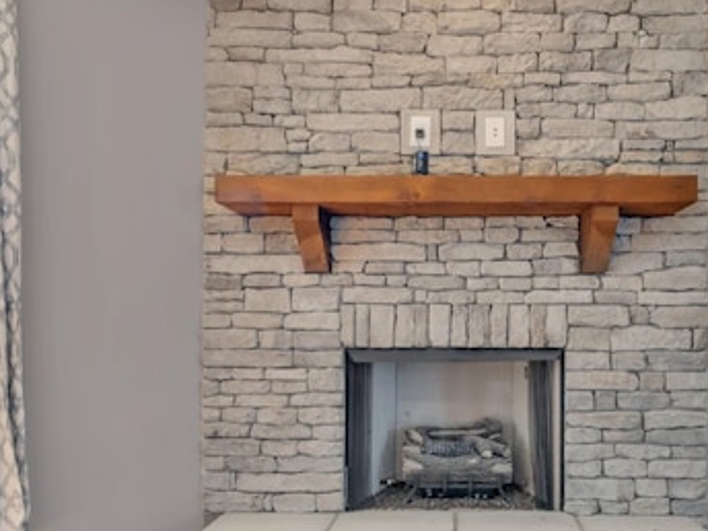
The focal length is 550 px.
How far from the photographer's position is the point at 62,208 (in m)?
2.21

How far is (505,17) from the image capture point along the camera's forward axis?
2281 millimetres

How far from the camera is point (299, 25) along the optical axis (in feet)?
7.97

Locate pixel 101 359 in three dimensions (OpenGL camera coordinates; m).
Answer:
(-0.90, -0.36, -2.21)

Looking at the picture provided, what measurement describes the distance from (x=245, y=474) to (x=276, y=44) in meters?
1.74

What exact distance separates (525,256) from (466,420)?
0.86 m

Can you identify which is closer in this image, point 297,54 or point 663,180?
point 663,180

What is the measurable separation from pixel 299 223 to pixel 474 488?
1353 mm

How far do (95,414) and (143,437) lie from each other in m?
0.19

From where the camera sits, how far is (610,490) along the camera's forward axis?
1.98m

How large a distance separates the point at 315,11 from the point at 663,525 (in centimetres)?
243

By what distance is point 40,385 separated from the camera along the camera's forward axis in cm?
210

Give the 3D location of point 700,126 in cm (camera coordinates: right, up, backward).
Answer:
(139, 56, -207)

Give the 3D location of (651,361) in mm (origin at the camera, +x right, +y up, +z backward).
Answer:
(1192, -380, -2020)

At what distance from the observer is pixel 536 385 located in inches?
90.9

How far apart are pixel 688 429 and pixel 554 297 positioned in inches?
29.4

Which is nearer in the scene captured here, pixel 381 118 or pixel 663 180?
pixel 663 180

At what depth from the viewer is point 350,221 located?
231cm

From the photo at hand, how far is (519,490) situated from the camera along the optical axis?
234 centimetres

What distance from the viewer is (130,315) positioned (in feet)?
7.45

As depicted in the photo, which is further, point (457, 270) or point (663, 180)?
point (457, 270)
